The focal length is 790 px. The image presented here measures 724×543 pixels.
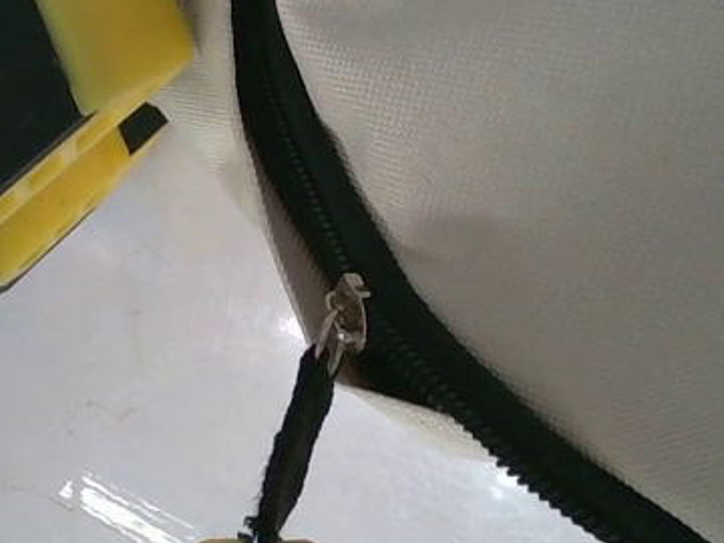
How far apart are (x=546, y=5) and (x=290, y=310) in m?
0.10

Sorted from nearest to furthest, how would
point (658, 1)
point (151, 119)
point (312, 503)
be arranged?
point (658, 1), point (151, 119), point (312, 503)

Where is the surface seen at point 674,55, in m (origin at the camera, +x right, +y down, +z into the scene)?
(0.059, -0.041, 0.160)

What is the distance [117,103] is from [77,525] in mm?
209

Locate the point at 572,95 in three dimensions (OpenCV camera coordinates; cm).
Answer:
(4.2, -3.6, 16.9)

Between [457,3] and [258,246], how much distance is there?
85 millimetres

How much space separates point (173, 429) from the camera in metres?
0.25

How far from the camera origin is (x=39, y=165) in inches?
4.90

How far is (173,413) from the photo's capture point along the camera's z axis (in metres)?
0.25

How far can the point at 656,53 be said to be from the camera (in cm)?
16.1

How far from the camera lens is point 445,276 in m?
0.19

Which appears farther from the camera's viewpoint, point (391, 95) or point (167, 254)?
point (167, 254)

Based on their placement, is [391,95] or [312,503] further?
[312,503]

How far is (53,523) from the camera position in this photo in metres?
0.29

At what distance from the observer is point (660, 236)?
0.17m

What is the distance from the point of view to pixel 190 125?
0.647 feet

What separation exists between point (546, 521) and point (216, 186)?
0.12m

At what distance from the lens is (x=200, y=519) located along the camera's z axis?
258mm

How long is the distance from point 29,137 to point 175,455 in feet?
0.52

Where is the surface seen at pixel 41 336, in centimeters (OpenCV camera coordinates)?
(-11.4, 2.3, 26.8)

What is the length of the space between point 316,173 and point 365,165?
0.01 m

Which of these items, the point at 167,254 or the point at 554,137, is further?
the point at 167,254

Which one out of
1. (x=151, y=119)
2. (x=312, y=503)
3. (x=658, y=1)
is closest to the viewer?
(x=658, y=1)
